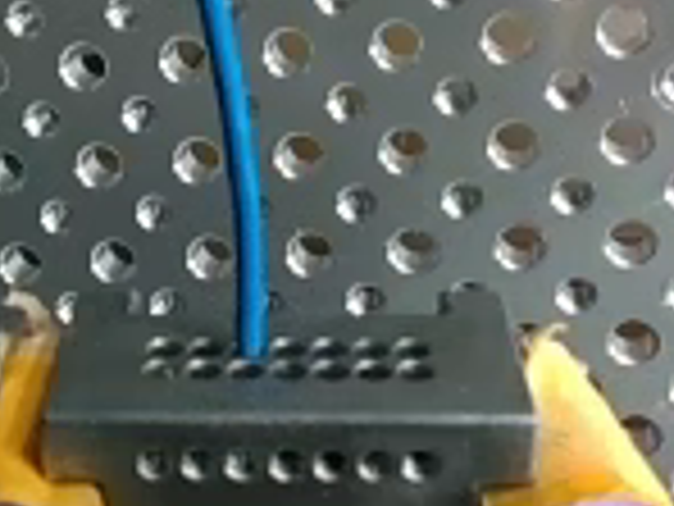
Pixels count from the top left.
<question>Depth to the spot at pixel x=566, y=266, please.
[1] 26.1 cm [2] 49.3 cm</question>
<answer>1</answer>
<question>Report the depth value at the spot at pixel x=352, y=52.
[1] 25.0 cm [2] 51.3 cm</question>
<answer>1</answer>
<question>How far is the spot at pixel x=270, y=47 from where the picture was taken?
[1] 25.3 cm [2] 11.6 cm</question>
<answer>1</answer>
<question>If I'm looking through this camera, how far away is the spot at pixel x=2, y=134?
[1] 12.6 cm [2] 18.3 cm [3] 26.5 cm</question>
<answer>3</answer>
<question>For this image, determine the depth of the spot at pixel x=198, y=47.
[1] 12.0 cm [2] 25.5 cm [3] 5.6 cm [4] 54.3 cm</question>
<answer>2</answer>
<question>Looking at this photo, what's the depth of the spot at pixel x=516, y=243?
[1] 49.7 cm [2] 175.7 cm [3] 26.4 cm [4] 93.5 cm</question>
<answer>3</answer>
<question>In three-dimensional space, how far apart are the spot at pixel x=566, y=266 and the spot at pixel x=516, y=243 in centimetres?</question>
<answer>1.0 cm</answer>
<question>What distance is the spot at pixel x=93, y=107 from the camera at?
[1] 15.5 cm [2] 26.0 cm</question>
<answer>2</answer>
